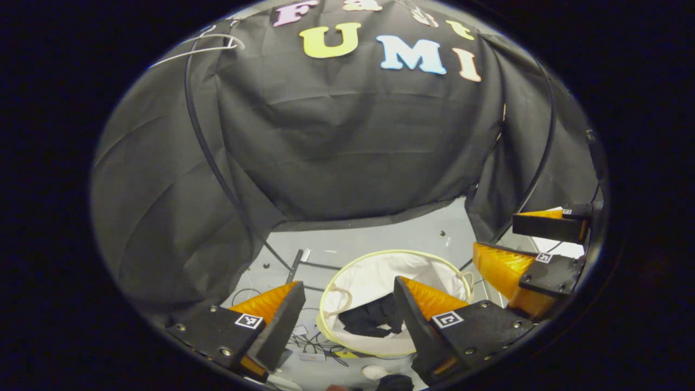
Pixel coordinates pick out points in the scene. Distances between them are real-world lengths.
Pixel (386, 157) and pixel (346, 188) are 24 cm apart.
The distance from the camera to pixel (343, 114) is 59 cm.
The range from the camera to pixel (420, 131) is 59 cm.
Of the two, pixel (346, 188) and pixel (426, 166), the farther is pixel (346, 188).
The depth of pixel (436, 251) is 91 cm.
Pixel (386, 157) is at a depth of 68 cm.
